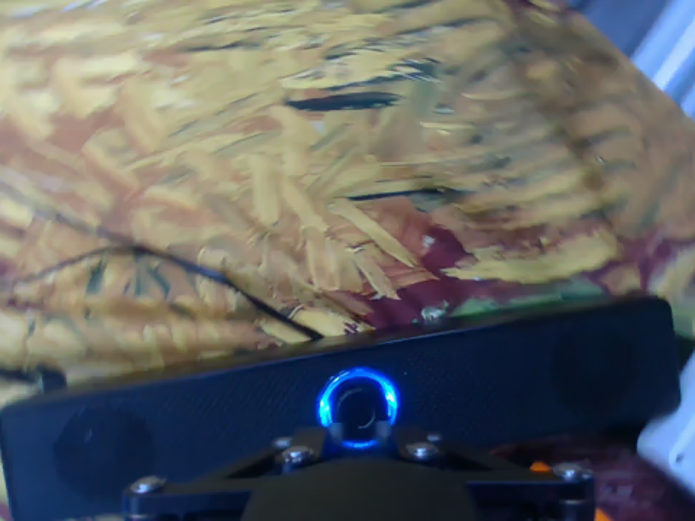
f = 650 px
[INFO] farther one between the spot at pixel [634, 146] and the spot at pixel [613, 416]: The spot at pixel [634, 146]
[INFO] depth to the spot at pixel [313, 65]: 36 centimeters
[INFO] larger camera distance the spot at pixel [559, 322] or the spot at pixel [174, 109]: The spot at pixel [174, 109]
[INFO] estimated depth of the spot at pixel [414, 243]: 37 centimeters
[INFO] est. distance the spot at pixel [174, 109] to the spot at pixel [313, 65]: 8 centimeters
